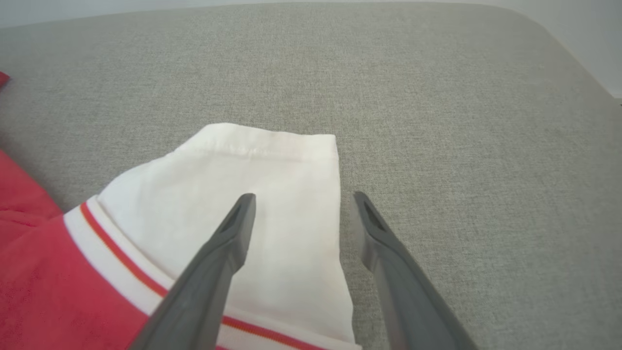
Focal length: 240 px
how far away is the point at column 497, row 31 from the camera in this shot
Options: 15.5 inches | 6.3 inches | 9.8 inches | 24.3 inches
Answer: 9.8 inches
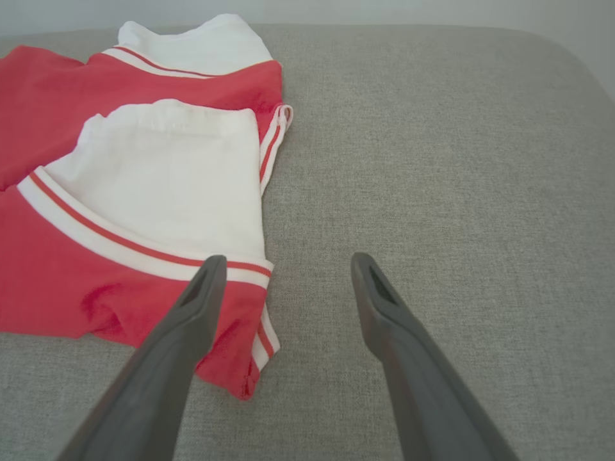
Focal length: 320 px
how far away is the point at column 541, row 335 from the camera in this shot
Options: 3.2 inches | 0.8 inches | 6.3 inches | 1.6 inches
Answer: 6.3 inches
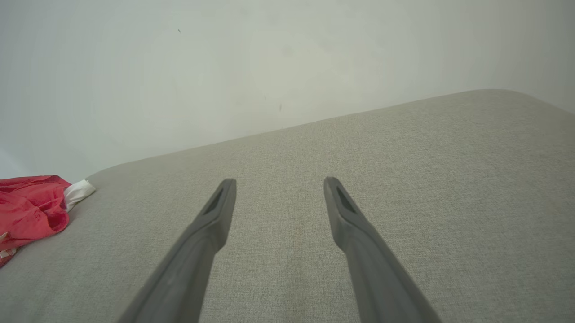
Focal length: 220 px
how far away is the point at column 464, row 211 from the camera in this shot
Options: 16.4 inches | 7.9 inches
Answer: 7.9 inches
